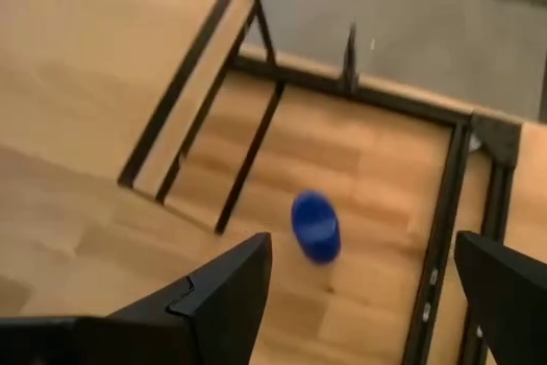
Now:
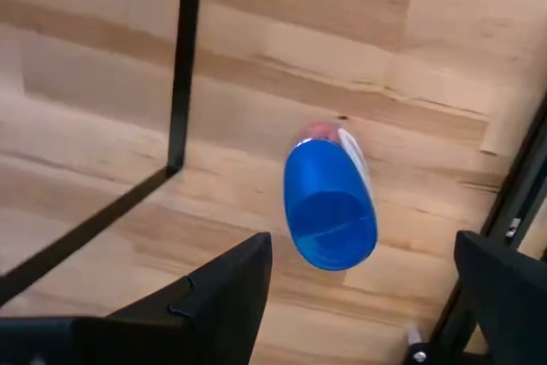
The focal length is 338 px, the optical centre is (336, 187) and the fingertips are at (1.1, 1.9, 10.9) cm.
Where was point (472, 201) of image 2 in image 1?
[408, 267]
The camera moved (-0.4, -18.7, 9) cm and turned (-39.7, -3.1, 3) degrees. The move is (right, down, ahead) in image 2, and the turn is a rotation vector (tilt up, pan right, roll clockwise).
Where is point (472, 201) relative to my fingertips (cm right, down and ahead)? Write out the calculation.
In image 1: (408, 267)
Lens distortion: small
Without the rotation = (408, 267) rotated by (39.7, 3.1, -3) degrees = (433, 14)
Disparity in y = 14 − 201 = -187 px
Pixels from centre = 14 − 187 = -173 px
Depth = (focal length × move down − pixels from centre × move ahead) ÷ disparity = (338 × (-18.7) − (-173) × 9) ÷ (-187) = (-6320.6 − (-1557)) ÷ (-187) = -4763.6 ÷ (-187) = 25.5 cm
Right of the camera = (x − centre x) × depth ÷ focal length = (472 − 336) × 25.5 ÷ 338 = 10.3 cm
Down from the camera = (y − centre y) × depth ÷ focal length = (201 − 187) × 25.5 ÷ 338 = 1.1 cm
From the fingertips = (right, down, depth) − fingertips = (10.3, 1.1, 25.5) − (1.1, 1.9, 10.9) = (9.2, -0.8, 14.6) cm
Between the fingers? no
